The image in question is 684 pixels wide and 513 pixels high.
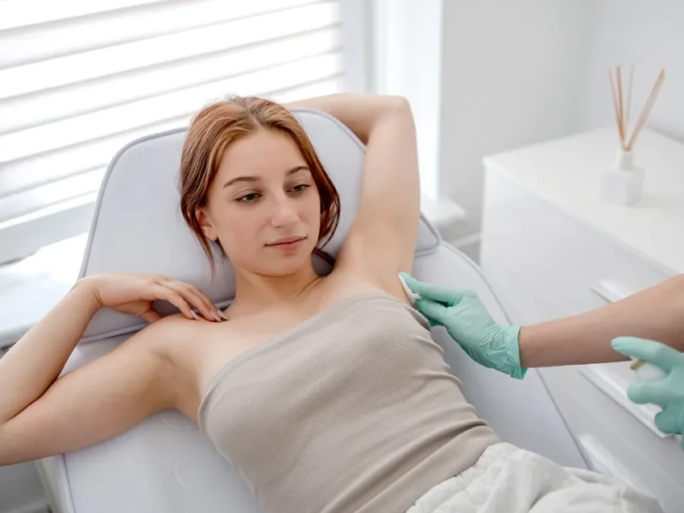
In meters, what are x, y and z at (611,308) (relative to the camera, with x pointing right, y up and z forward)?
(0.44, -0.08, 1.19)

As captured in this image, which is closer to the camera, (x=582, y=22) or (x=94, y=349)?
(x=94, y=349)

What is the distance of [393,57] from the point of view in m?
2.10

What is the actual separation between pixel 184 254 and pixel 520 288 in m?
0.92

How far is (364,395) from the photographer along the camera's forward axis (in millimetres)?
1100

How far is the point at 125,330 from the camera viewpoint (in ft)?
4.26

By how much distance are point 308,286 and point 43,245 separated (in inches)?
32.5

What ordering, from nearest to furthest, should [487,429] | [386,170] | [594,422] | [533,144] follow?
[487,429] → [386,170] → [594,422] → [533,144]

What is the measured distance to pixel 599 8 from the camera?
81.4 inches

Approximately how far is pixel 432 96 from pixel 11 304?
1.17 metres

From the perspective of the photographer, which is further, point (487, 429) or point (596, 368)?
point (596, 368)

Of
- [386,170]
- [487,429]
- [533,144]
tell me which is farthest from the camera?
[533,144]

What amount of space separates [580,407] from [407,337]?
801mm

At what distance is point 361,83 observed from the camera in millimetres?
2111

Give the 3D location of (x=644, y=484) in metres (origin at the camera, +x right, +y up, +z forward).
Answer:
(0.66, -0.49, 1.60)

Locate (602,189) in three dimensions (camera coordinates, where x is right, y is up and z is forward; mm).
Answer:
(579, 149, 1636)

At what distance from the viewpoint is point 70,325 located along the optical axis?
119 centimetres

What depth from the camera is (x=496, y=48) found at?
77.6 inches

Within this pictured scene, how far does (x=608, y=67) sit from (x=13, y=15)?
5.08 ft

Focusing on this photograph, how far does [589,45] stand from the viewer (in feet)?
6.99

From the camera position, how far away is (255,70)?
6.15ft

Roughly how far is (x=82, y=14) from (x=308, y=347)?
3.13 ft

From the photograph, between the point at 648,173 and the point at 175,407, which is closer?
the point at 175,407
